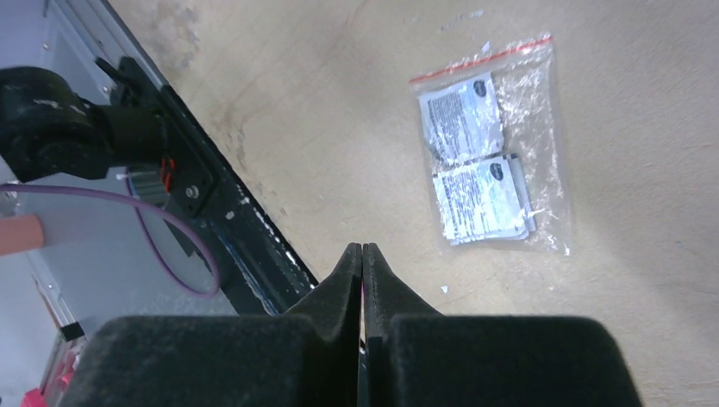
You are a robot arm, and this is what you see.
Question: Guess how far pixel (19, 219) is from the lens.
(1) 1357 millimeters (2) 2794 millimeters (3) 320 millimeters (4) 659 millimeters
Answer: 4

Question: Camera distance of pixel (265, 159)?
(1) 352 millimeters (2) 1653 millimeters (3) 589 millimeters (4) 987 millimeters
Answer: 1

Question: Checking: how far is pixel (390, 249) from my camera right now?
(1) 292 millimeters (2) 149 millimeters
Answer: 1

